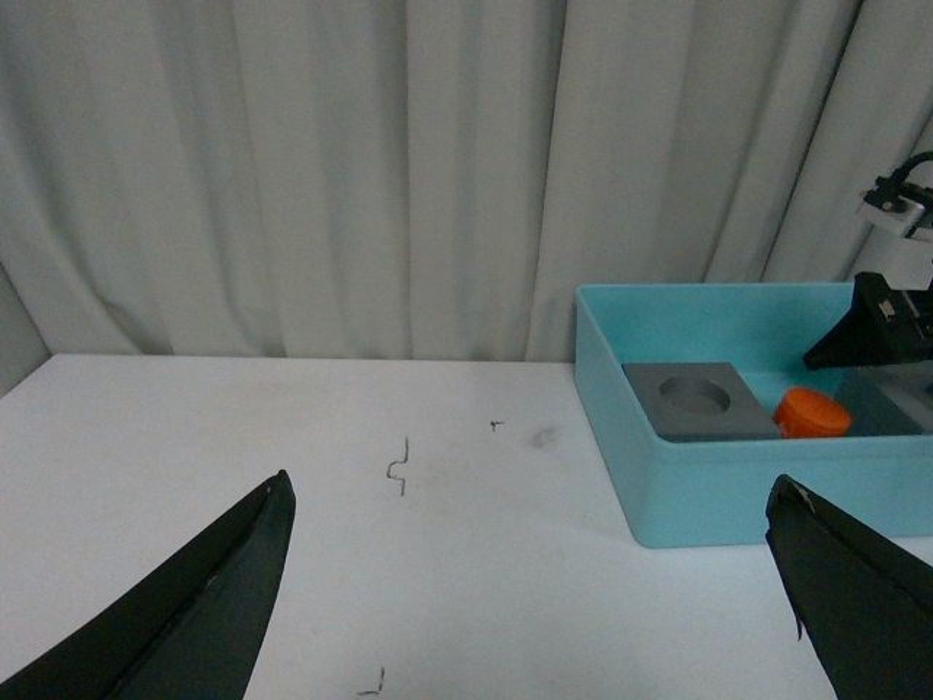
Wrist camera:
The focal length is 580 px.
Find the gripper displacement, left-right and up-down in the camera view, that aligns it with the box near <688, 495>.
136 millimeters to the right and 196 millimeters down.

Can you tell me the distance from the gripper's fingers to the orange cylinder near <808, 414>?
Close to 410 millimeters.

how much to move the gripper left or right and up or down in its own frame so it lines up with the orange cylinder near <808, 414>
Go 246 millimeters to the right and 182 millimeters down.

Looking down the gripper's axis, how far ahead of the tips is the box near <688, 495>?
Close to 205 millimeters.

